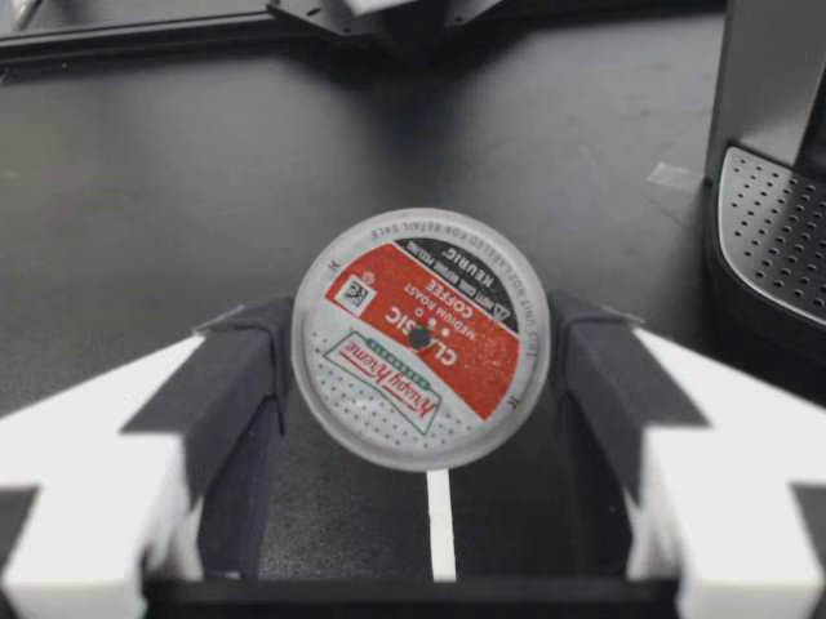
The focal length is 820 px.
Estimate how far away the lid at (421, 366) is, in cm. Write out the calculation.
Actual size ≈ 3.8 cm
Edges: (421, 209), (421, 470)
Apparent size = 470 - 209 = 261 px
Distance from the camera = focal length * actual size / apparent size = 820 * 3.8 / 261 = 11.9 cm
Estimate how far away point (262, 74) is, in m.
0.588
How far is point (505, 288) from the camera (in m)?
0.120
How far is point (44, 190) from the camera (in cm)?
51.5
